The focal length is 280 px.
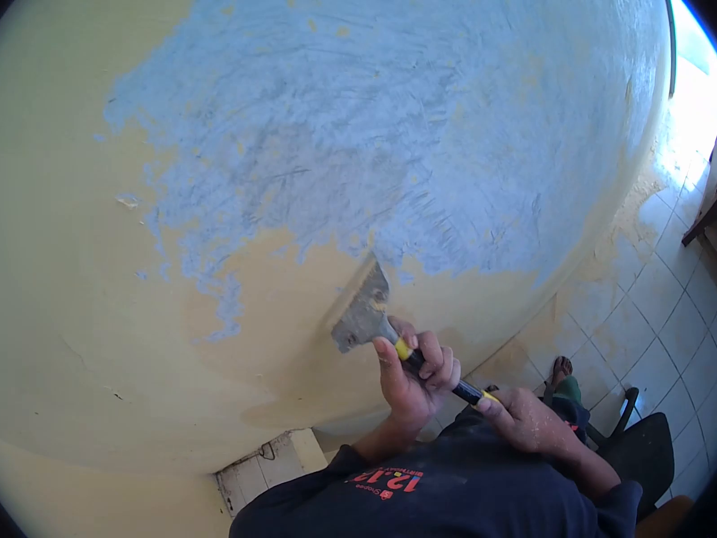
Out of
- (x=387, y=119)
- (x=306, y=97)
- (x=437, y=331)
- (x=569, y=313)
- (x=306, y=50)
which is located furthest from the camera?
(x=569, y=313)

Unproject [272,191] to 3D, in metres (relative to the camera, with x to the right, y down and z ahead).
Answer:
(-0.054, -0.049, 0.164)

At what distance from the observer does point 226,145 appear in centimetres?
12.9

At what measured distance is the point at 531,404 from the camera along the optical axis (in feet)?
0.813

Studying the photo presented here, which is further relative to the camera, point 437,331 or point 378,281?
point 437,331

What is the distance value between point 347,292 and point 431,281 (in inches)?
5.04

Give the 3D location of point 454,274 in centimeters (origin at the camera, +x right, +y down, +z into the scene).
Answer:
(13.1, 0.8, 36.0)

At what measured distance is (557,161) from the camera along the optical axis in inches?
11.76

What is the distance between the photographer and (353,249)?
0.237 m

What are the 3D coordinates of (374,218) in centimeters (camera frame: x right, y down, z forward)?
(1.3, -4.1, 22.2)

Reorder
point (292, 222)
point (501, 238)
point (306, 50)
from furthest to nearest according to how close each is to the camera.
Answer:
point (501, 238) → point (292, 222) → point (306, 50)

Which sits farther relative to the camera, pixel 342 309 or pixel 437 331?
pixel 437 331

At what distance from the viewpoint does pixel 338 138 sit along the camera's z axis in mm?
159

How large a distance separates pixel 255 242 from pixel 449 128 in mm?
171

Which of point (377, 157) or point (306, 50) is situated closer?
point (306, 50)

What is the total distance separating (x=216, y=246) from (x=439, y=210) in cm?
19.8

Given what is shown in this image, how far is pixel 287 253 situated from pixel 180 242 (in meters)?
0.082

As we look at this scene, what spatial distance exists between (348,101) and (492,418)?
33.1 cm

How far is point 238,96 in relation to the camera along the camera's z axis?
0.113 meters

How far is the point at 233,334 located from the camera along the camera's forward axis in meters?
0.242

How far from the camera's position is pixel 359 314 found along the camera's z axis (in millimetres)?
267

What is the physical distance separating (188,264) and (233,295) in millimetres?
51

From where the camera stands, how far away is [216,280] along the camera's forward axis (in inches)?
7.49
